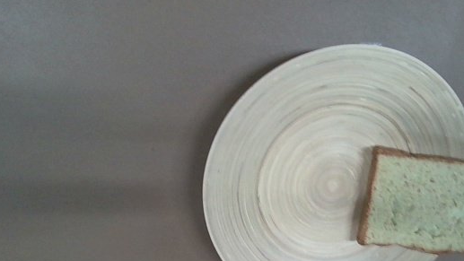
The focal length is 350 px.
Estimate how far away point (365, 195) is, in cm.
40.9
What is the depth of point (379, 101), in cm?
36.9
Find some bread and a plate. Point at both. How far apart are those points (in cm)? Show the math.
Bread: at (429, 204), depth ≈ 38.6 cm
Plate: at (290, 157), depth ≈ 38.2 cm
Gap in the image plane ≈ 16.4 cm
Depth gap = 38.6 - 38.2 = 0.4 cm
Distance = sqrt(gap in the image plane^2 + depth gap^2) = sqrt(16.4^2 + 0.4^2) = 16.4 cm
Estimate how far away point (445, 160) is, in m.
0.374
